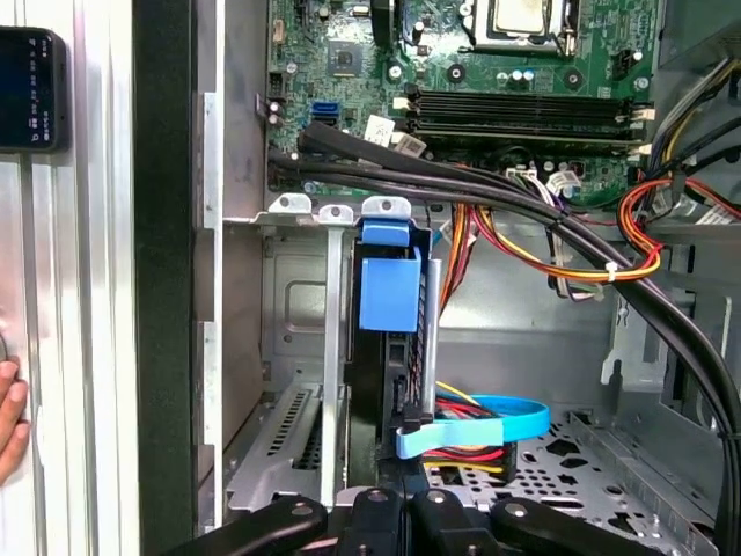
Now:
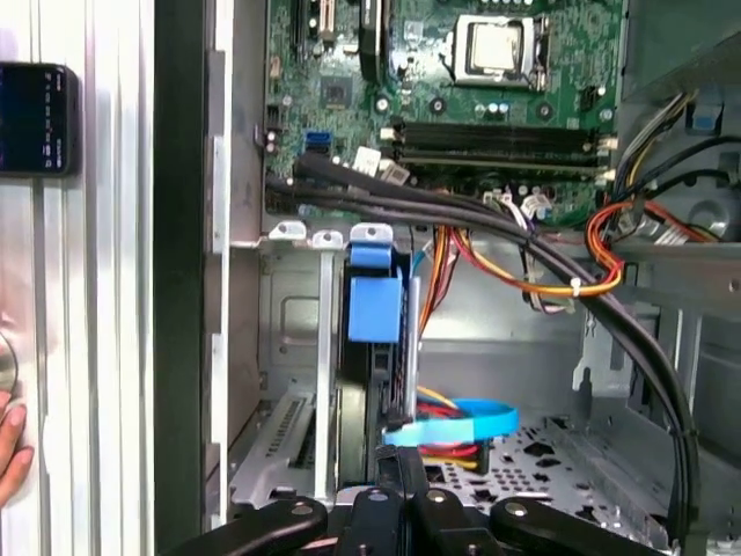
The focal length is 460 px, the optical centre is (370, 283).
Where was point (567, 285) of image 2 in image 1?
[600, 269]
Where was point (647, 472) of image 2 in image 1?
[684, 474]
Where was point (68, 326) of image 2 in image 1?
[61, 312]
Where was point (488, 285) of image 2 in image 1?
[507, 270]
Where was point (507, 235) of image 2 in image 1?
[533, 214]
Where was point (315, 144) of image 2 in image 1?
[322, 115]
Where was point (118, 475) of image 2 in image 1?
[115, 469]
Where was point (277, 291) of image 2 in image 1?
[281, 275]
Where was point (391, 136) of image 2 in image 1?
[405, 105]
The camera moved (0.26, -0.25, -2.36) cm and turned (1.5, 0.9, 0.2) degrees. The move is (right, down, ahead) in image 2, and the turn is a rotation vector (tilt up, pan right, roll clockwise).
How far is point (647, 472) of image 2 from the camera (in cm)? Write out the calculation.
In image 1: (684, 474)
Lens distortion: small
Without the rotation = (684, 474) rotated by (-1.5, -0.9, -0.2) degrees = (678, 485)
Disparity in x = 678 − 647 = 31 px
Pixels from centre = 678 − 370 = 308 px
Depth = (focal length × move right − pixels from centre × move ahead) ÷ disparity = (460 × 0.26 − 308 × (-2.36)) ÷ 31 = (119.6 − (-726.88)) ÷ 31 = 846.48 ÷ 31 = 27.3 cm
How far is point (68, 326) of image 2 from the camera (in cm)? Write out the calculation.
In image 1: (61, 312)
Lens distortion: small
Without the rotation = (61, 312) rotated by (-1.5, -0.9, -0.2) degrees = (50, 326)
Disparity in x = 50 − 68 = -18 px
Pixels from centre = 50 − 370 = -320 px
Depth = (focal length × move right − pixels from centre × move ahead) ÷ disparity = (460 × 0.26 − (-320) × (-2.36)) ÷ (-18) = (119.6 − 755.2) ÷ (-18) = -635.6 ÷ (-18) = 35.3 cm
